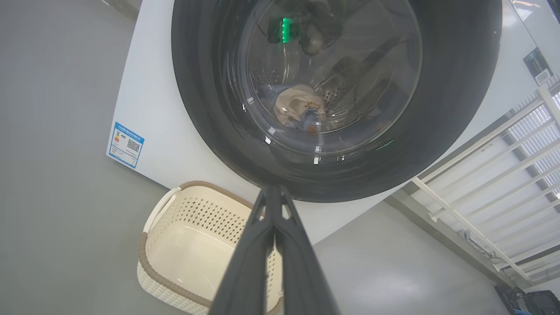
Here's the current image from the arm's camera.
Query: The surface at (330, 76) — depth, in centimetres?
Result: 42.2 centimetres
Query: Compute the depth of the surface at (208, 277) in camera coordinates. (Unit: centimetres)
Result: 49.3 centimetres
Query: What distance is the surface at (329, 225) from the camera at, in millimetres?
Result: 574 millimetres
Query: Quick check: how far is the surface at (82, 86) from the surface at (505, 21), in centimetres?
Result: 99.2 centimetres
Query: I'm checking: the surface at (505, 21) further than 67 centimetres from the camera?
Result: no
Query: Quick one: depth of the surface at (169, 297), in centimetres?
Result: 34.9 centimetres
